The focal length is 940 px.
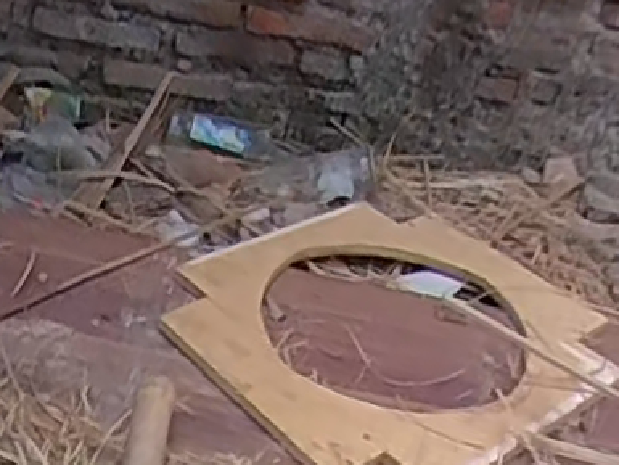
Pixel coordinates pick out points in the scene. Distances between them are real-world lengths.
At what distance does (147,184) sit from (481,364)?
0.57 meters

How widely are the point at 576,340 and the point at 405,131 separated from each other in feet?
1.78

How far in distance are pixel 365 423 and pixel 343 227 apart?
0.39 m

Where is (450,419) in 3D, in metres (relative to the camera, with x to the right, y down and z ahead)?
(0.152, 0.202, 1.017)

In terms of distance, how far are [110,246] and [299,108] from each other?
46.1cm

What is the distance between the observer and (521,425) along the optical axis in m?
1.00

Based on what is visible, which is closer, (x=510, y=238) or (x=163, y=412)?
(x=163, y=412)

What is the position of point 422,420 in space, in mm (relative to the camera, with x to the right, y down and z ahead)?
(121, 203, 1011)

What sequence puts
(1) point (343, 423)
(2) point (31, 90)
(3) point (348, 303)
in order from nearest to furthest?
(1) point (343, 423) → (3) point (348, 303) → (2) point (31, 90)

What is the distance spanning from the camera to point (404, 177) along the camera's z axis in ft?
5.03

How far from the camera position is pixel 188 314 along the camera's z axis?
3.580ft

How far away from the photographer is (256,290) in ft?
3.80

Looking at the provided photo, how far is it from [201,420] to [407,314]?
0.33 meters

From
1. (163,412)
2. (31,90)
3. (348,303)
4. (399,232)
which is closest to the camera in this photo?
(163,412)

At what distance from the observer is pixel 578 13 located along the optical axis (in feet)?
5.00

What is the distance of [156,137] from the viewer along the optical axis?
1503 millimetres

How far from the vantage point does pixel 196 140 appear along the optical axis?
60.13 inches

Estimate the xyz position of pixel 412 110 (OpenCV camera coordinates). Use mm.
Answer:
(166, -198, 1557)

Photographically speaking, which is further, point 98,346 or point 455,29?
point 455,29

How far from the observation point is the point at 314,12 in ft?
4.83

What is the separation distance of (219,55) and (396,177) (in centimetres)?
34.5

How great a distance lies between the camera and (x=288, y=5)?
1.47 meters

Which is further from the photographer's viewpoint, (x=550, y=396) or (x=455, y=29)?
(x=455, y=29)
